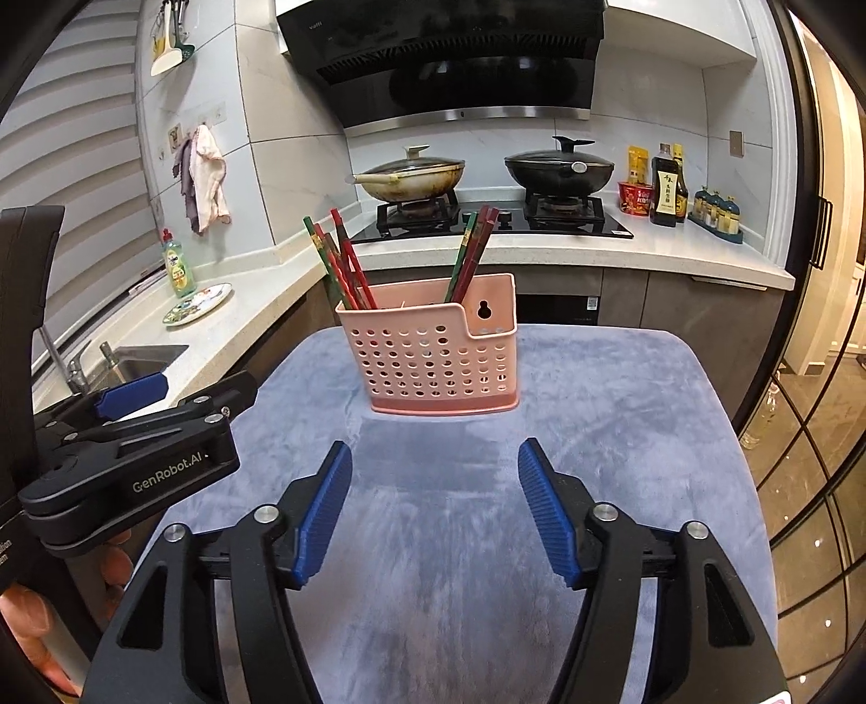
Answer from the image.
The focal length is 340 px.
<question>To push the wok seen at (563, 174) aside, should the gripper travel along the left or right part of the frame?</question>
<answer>right</answer>
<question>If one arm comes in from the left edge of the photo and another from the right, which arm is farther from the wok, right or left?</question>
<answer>left</answer>
